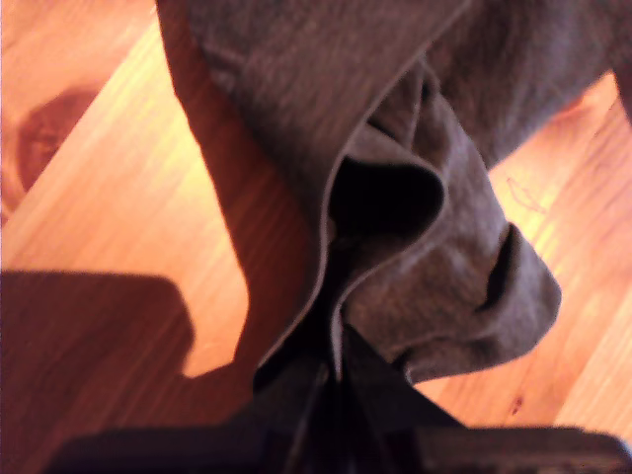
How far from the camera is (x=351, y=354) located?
0.359ft

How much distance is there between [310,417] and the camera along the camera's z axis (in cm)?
8.6

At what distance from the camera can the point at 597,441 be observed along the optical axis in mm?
54

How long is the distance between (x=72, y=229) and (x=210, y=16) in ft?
0.23

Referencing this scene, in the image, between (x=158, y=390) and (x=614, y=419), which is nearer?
(x=158, y=390)

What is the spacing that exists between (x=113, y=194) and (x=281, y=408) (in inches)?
3.17

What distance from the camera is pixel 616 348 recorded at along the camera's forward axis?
0.17 metres

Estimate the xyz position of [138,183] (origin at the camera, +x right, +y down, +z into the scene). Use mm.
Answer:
(-54, -18, 128)

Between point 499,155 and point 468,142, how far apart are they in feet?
0.05

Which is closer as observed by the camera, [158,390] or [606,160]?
[158,390]

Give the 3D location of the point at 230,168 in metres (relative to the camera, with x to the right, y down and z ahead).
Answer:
(-0.029, -0.023, 0.134)

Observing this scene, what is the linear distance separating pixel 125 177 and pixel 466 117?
105 millimetres

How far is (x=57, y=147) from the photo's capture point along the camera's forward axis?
12.3 centimetres

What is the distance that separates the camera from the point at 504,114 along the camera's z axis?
0.15 metres

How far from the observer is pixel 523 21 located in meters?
0.14

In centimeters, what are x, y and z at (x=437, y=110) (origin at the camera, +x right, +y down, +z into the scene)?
(3.3, -4.1, 13.5)

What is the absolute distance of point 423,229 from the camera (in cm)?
12.7

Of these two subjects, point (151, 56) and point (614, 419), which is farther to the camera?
point (614, 419)

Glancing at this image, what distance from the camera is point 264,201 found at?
0.14 m

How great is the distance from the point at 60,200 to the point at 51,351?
0.138 ft

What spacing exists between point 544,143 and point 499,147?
2.4 centimetres
